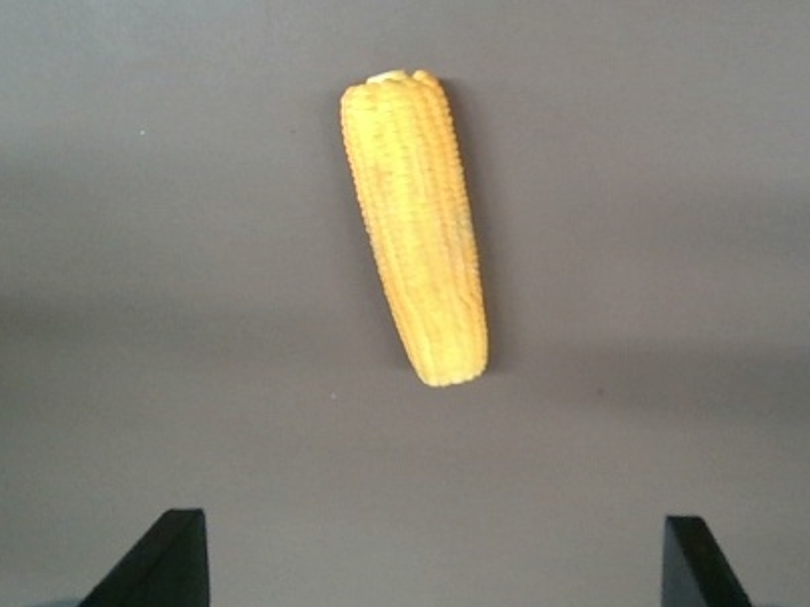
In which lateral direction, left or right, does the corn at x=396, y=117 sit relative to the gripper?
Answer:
The answer is left.
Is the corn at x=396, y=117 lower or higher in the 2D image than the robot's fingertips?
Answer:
The corn at x=396, y=117 is higher in the 2D image.
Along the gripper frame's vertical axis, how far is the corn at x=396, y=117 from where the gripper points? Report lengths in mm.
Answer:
Move the gripper 97 mm up.
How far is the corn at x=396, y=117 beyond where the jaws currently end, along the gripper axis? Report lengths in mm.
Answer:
Close to 203 mm.
